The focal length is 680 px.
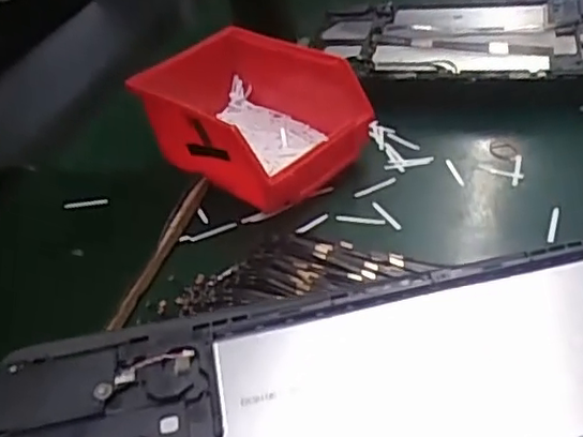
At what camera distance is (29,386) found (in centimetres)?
18.6

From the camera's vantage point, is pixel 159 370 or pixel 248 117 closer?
pixel 159 370

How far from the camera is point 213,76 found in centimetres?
53.0

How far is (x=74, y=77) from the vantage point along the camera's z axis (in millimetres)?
1023

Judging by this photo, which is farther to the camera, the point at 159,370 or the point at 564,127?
the point at 564,127

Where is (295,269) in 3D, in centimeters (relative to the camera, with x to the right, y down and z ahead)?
(0.2, 3.0, 40.3)

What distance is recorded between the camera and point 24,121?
3.566 ft

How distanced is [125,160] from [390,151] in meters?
0.206

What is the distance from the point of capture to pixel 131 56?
1012mm

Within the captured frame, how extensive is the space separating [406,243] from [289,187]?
0.081 m

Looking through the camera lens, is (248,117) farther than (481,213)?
Yes

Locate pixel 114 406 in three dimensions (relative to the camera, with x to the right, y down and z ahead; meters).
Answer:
(-0.047, 0.050, 0.179)

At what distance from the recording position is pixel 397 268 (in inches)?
15.68

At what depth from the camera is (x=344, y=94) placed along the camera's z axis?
47.0 cm

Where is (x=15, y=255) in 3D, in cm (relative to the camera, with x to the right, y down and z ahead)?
(-17.3, 2.3, 42.4)

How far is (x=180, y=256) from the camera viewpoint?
43.4cm

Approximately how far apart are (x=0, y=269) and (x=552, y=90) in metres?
0.399

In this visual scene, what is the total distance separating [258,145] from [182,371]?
32.1 cm

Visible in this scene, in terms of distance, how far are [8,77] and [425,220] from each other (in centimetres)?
80.7

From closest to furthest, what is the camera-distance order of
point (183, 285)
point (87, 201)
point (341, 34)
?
point (183, 285)
point (87, 201)
point (341, 34)

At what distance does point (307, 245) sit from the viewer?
0.424 meters

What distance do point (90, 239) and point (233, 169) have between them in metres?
0.105

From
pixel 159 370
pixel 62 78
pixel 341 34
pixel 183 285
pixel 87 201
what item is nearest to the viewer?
pixel 159 370
